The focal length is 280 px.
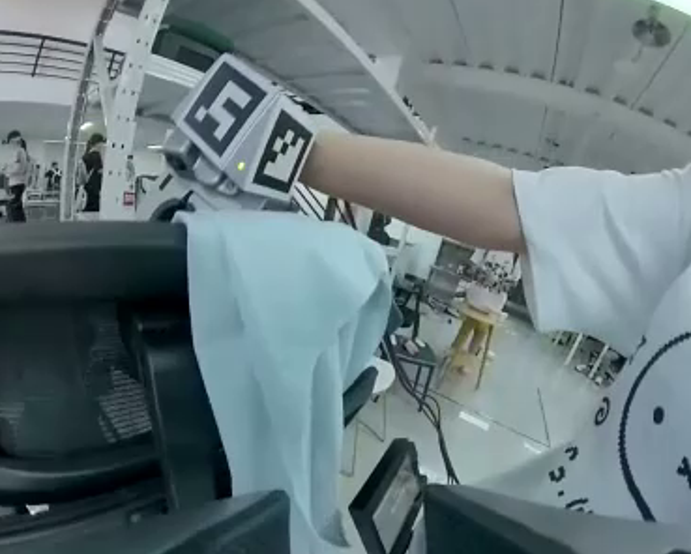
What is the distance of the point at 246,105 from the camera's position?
0.179 m

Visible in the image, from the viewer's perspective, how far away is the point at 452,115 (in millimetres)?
3618

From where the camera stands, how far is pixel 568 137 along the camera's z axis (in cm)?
286.0

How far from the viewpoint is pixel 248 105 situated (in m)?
0.179

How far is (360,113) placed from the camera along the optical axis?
180.5 cm

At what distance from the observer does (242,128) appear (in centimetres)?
18.3

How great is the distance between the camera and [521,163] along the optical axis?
421.4cm

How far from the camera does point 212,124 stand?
0.609 feet
